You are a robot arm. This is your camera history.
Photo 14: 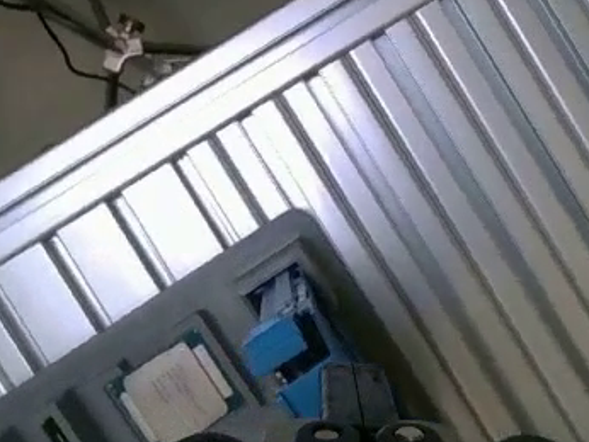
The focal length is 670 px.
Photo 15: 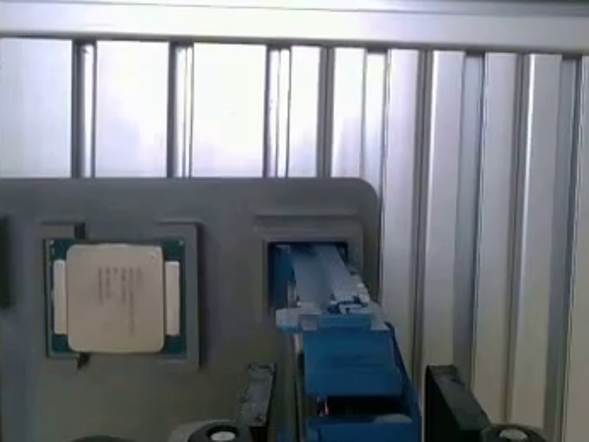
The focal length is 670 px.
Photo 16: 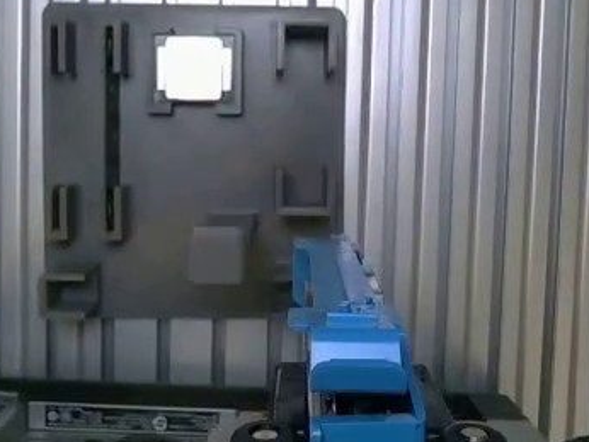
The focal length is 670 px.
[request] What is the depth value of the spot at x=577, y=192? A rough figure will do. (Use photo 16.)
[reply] 474 mm
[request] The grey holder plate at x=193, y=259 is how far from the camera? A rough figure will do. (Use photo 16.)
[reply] 331 mm
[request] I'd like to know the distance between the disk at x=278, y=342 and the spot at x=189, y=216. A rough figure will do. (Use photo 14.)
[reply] 169 mm
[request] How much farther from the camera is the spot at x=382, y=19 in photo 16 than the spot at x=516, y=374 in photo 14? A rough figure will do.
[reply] 109 mm
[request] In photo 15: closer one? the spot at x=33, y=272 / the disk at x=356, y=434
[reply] the disk at x=356, y=434
